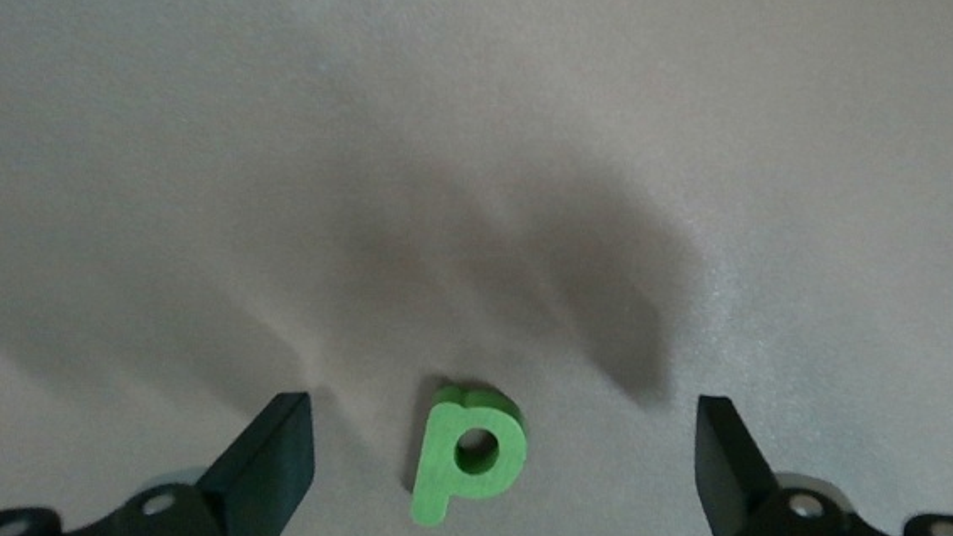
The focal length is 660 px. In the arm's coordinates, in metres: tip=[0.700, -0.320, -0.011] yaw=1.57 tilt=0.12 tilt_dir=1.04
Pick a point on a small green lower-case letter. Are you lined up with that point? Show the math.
Small green lower-case letter: at (451, 469)
Spot straight below the gripper: (504, 432)
Offset right in the picture ≈ -0.013 m
Offset up in the picture ≈ -0.003 m
Picture right, in the arm's axes = (cos(yaw), sin(yaw)) = (cos(1.57), sin(1.57)) = (0.001, 1.000)
Picture up, in the arm's axes = (-sin(yaw), cos(yaw)) = (-1.000, 0.001)
Move = offset right × picture right + offset up × picture up = -0.013 × (0.001, 1.000) + (-0.003) × (-1.000, 0.001) = (0.003, -0.013) m
Target = tip + move = (0.700, -0.320) + (0.003, -0.013) = (0.703, -0.333) m
Distance to move = √(0.003² + (-0.013)²) = 0.013 m
Lined up (within 0.02 m)? 0.013 < 0.02, so yes
